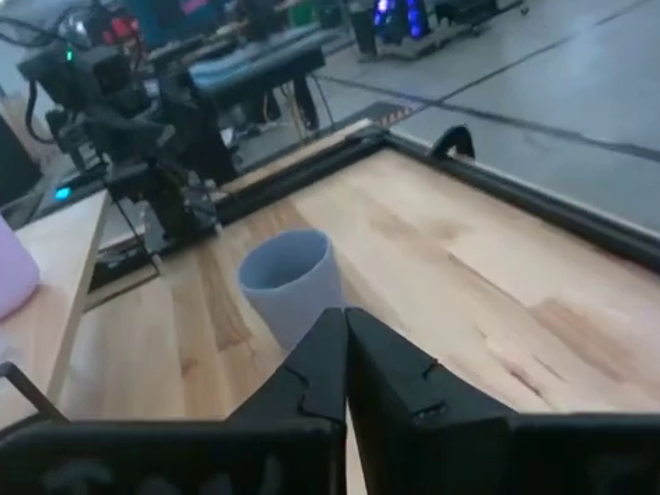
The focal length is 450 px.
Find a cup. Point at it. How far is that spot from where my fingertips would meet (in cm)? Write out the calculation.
Where the fingertips would meet: pixel (341, 322), depth: about 10.9 cm
Cup: pixel (298, 299), depth: about 36.5 cm
Ahead = object depth - fingertip depth = 36.5 - 10.9 = 25.6 cm
Right of the fingertips: about -0.9 cm
Down from the fingertips: about 2.5 cm
Distance = sqrt(ahead^2 + right^2 + down^2) = sqrt(25.6^2 + (-0.9)^2 + 2.5^2) = 25.7 cm
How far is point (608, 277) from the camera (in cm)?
37.3
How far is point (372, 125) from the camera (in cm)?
80.5
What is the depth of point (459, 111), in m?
3.06
